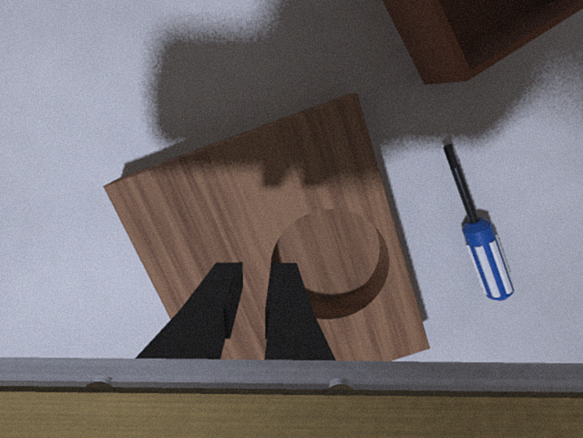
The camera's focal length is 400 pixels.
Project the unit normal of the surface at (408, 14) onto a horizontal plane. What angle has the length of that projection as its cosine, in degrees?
0

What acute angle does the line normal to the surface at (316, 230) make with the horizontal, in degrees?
90

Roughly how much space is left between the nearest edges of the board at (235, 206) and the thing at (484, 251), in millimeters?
31

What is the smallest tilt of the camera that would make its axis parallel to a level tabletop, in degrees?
73

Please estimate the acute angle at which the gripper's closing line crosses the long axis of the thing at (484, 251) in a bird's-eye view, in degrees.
64

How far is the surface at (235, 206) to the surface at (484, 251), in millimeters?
113

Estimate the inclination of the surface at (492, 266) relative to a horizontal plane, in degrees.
7

